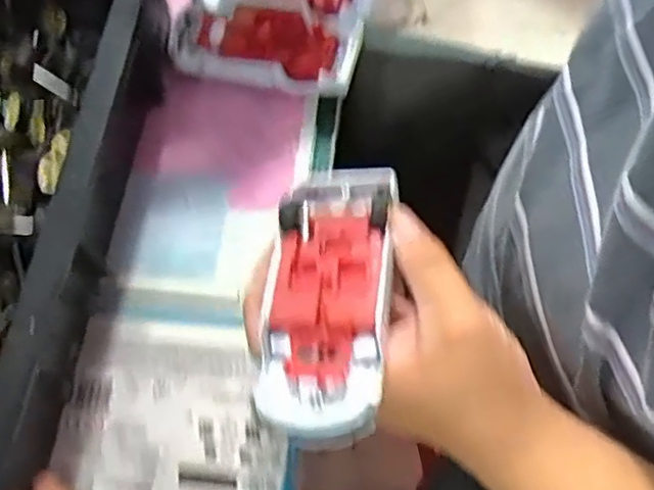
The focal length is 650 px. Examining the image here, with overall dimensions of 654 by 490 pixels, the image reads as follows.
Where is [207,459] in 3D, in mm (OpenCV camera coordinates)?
(-65, 118, 356)

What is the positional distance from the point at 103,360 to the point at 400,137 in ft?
0.94

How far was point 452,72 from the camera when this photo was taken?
1.808 feet

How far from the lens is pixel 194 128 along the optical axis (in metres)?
0.43

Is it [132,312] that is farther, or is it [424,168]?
[424,168]

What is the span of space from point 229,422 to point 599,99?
0.25m

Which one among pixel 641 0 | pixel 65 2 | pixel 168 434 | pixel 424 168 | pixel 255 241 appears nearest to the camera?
pixel 641 0

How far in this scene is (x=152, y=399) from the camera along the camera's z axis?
367mm

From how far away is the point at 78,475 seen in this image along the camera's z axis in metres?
0.36

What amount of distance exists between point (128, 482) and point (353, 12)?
1.041 feet

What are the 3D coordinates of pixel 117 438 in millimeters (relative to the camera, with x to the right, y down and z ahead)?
(-116, 107, 358)

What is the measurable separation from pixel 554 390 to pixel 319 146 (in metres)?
0.20

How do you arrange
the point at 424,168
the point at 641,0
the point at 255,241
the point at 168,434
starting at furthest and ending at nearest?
the point at 424,168
the point at 255,241
the point at 168,434
the point at 641,0

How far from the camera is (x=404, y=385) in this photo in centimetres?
26.8

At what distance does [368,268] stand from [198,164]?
0.605ft

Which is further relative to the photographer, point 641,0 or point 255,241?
point 255,241

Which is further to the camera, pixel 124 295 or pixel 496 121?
pixel 496 121

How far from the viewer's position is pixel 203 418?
14.25 inches

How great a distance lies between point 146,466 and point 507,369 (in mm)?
205

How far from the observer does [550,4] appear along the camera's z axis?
1332 mm

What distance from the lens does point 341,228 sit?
0.32 m

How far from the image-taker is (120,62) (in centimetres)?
34.2

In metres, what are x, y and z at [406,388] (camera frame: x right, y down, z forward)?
(0.033, 0.060, 0.269)
